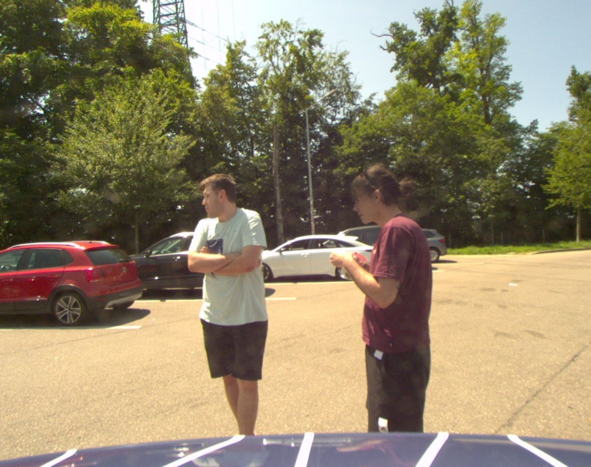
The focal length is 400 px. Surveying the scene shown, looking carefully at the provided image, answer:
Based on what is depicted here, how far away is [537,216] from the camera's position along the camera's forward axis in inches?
1323

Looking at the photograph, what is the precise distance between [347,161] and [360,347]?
85.9ft

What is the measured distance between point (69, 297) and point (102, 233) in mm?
16713

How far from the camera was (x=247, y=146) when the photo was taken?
30521 mm

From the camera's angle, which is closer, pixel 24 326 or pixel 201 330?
pixel 201 330

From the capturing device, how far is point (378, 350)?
1.63m

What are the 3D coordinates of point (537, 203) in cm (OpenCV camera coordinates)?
(2063, -259, 3280)

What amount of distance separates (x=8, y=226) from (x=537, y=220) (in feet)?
124

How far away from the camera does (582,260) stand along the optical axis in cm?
1692

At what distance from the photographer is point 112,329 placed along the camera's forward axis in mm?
7325

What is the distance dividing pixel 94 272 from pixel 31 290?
1039mm

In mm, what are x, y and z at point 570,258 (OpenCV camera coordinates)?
(12841, 1175, 17935)

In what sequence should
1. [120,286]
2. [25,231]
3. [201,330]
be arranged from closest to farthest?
[201,330] → [120,286] → [25,231]

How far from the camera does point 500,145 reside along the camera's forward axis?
28.7 m

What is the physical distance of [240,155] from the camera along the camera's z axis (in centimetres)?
2899

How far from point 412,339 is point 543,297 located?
8.79 metres

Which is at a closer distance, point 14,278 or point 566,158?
point 14,278

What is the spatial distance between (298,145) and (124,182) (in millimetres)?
15135

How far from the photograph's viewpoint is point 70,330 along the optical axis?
6.86 meters

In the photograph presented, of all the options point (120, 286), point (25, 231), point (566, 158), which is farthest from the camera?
point (566, 158)

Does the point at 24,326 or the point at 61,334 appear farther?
the point at 24,326

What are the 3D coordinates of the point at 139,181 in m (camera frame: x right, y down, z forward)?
(-6.33, -2.14, 16.50)

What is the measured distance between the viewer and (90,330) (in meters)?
7.36
